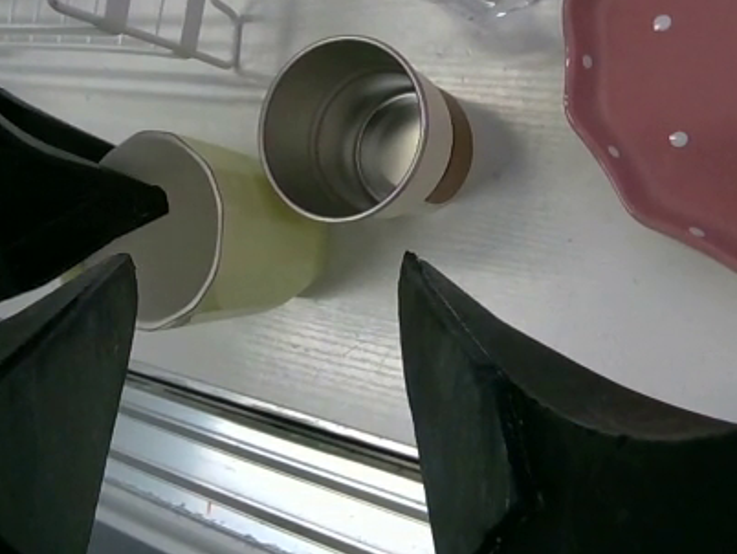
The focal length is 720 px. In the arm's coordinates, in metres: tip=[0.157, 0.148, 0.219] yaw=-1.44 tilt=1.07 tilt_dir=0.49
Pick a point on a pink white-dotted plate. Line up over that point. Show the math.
Pink white-dotted plate: pixel (736, 26)
Where the gripper would land: (534, 262)
Offset right in the image ≈ 0.085 m
Offset up in the image ≈ 0.095 m
Image right, in the arm's axes = (cos(yaw), sin(yaw)) = (cos(-1.44), sin(-1.44)) = (0.130, -0.991)
Image up, in the arm's axes = (-sin(yaw), cos(yaw)) = (0.991, 0.130)
Move = offset right × image right + offset up × image up = 0.085 × (0.130, -0.991) + 0.095 × (0.991, 0.130) = (0.105, -0.072) m
Target = tip + move = (0.157, 0.148) + (0.105, -0.072) = (0.262, 0.076) m
Length of the move = √(0.105² + (-0.072)²) = 0.127 m
Lined up to begin with (within 0.02 m)? 0.127 ≥ 0.02, so no
